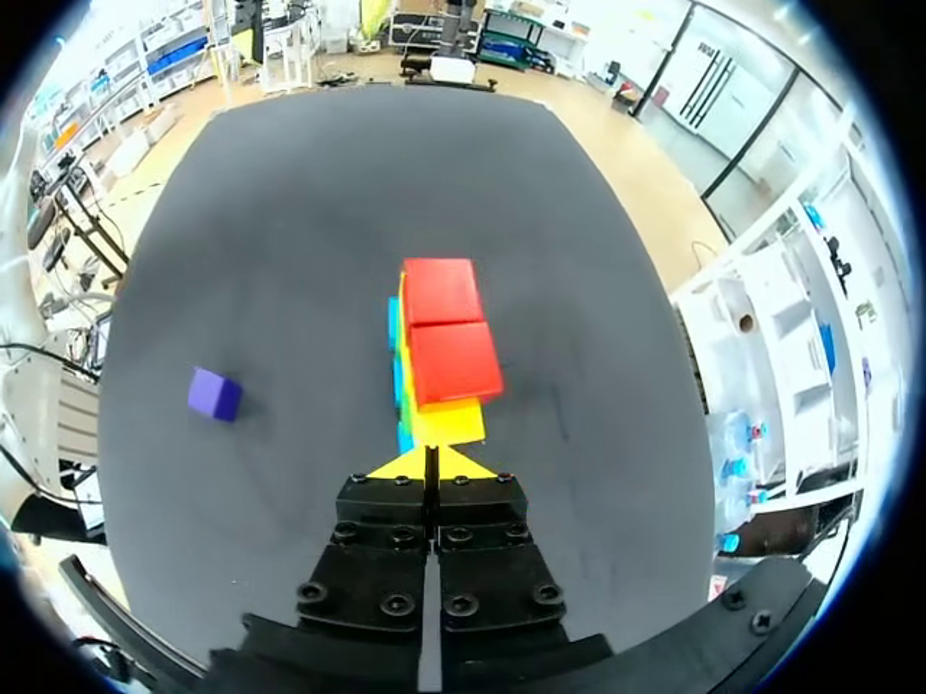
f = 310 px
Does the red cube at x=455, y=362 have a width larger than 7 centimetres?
No.

